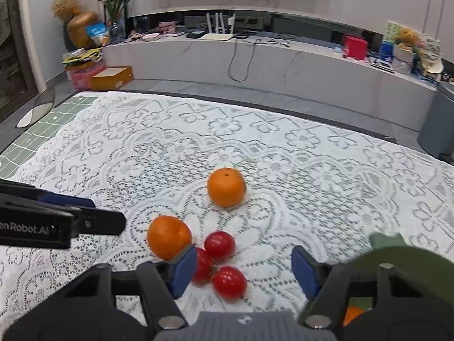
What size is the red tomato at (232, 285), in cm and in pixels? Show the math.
Actual size ~ 3.3 cm
Edges: (217, 271), (243, 296)
Apparent size = sqrt((243 - 217)**2 + (296 - 271)**2) = 36 px
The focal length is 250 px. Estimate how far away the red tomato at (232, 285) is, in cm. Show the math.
Distance = focal length * actual size / apparent size = 250 * 3.3 / 36 = 22.9 cm
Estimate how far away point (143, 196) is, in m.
0.310
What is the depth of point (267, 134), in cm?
41.5
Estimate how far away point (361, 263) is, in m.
0.167
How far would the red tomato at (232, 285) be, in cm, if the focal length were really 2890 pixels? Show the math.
Distance = focal length * actual size / apparent size = 2890 * 3.3 / 36 = 264.9 cm
